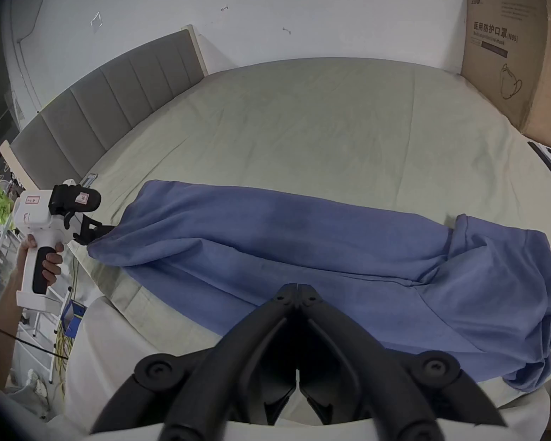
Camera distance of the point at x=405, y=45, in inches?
Its depth is about 22.1 inches.
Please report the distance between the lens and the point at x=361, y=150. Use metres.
The depth is 0.285 metres.
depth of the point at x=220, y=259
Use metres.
0.205 metres, roughly.
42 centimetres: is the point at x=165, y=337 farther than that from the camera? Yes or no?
No
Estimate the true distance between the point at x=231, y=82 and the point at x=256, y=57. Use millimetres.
They're about 379 millimetres apart.
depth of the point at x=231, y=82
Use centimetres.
About 71.4 centimetres from the camera.
